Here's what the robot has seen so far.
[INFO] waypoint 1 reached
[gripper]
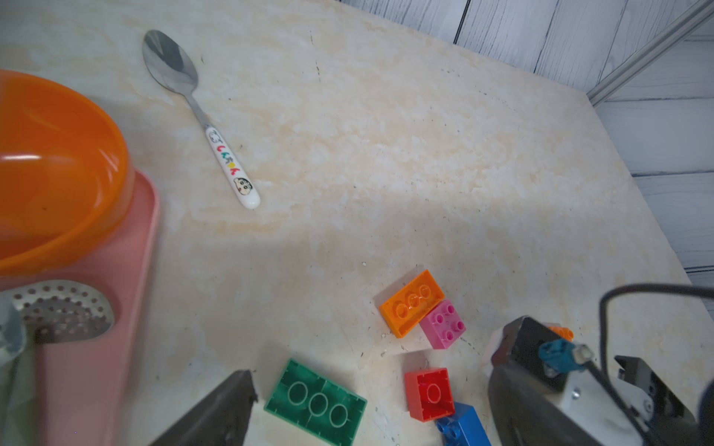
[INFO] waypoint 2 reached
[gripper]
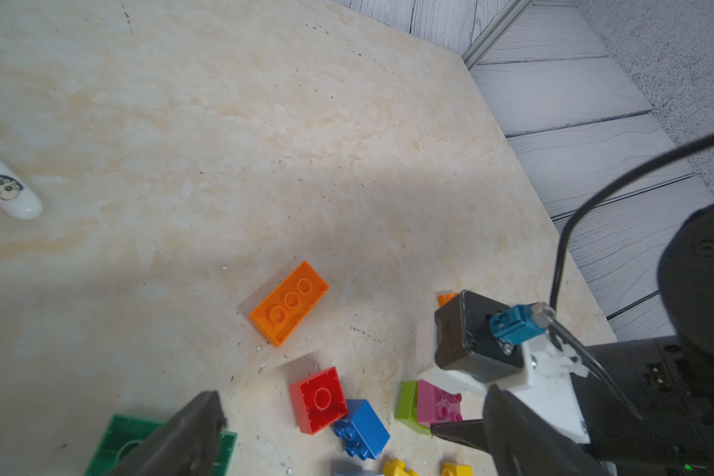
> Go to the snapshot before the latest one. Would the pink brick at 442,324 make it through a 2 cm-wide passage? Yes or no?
no
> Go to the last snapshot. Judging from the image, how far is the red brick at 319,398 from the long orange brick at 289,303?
around 6.8 cm
